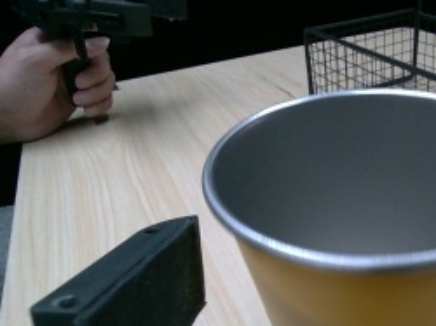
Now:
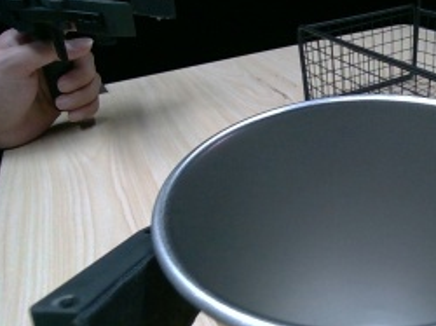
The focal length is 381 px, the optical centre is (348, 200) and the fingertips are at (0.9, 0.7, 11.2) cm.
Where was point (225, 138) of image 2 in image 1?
[252, 124]
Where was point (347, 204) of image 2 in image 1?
[355, 182]
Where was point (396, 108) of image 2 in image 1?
[396, 101]
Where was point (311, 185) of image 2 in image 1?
[323, 164]
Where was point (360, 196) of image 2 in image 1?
[366, 175]
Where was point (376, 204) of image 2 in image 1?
[380, 183]
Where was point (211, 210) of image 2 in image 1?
[243, 179]
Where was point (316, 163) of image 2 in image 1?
[328, 145]
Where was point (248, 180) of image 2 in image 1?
[271, 157]
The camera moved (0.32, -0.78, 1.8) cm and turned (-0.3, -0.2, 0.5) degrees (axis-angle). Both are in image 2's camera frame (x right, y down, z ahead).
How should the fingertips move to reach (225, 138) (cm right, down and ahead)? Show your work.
Same point in image 1: (252, 124)
Lens distortion: small
Corrected for the turn = (252, 124) rotated by (0.3, 0.2, -0.5) degrees = (253, 123)
Disparity in x = 253 - 225 = 28 px
Pixels from centre = 253 - 348 = -95 px
Depth = (focal length * move right - pixels from centre * move ahead) / disparity = (381 * 0.32 - (-95) * 1.8) / 28 = (121.92 - (-171)) / 28 = 292.92 / 28 = 10.5 cm
Right of the camera = (x - centre x) * depth / focal length = (225 - 348) * 10.5 / 381 = -3.4 cm
Down from the camera = (y - centre y) * depth / focal length = (138 - 200) * 10.5 / 381 = -1.7 cm
From the fingertips = (right, down, depth) - fingertips = (-3.4, -1.7, 10.5) - (0.9, 0.7, 11.2) = (-4.3, -2.4, -0.7) cm
Would the fingertips close on that exact spot? no
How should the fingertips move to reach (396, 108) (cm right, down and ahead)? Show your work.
Same point in image 1: (396, 101)
Lens distortion: small
Corrected for the turn = (396, 101) rotated by (0.3, 0.2, -0.5) degrees = (397, 98)
Disparity in y = 98 - 108 = -10 px
Pixels from centre = 98 - 200 = -102 px
Depth = (focal length * move down - pixels from centre * move ahead) / disparity = (381 * (-0.78) - (-102) * 1.8) / (-10) = (-297.18 - (-183.6)) / (-10) = -113.58 / (-10) = 11.4 cm
Right of the camera = (x - centre x) * depth / focal length = (396 - 348) * 11.4 / 381 = 1.4 cm
Down from the camera = (y - centre y) * depth / focal length = (108 - 200) * 11.4 / 381 = -2.8 cm
From the fingertips = (right, down, depth) - fingertips = (1.4, -2.8, 11.4) - (0.9, 0.7, 11.2) = (0.5, -3.5, 0.2) cm
Would the fingertips close on that exact spot? no
